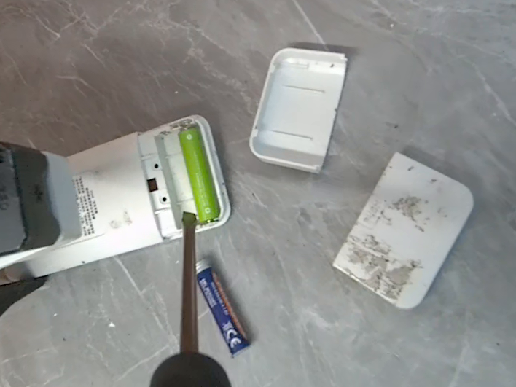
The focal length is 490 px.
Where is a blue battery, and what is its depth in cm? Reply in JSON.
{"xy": [229, 326], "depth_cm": 22.6}
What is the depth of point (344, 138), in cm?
23.5
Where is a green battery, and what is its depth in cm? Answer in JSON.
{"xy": [191, 138], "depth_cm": 24.4}
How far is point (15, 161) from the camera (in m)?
0.14
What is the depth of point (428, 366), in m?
0.20
